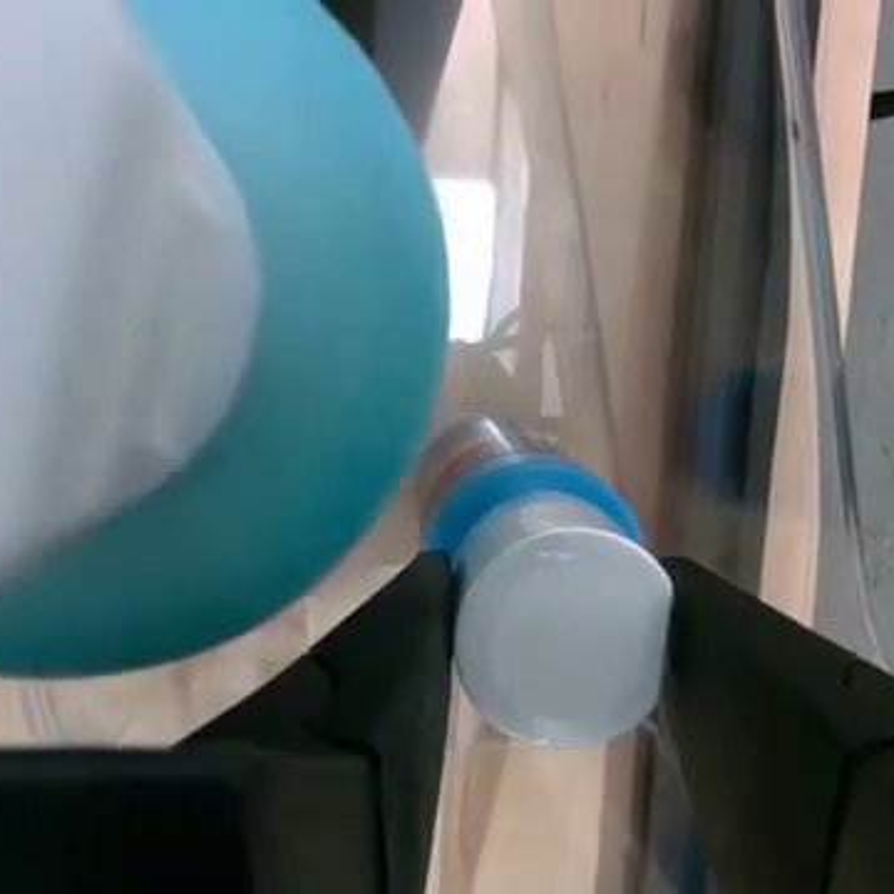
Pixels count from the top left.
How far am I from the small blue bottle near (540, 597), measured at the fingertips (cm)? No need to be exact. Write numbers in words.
Two centimetres
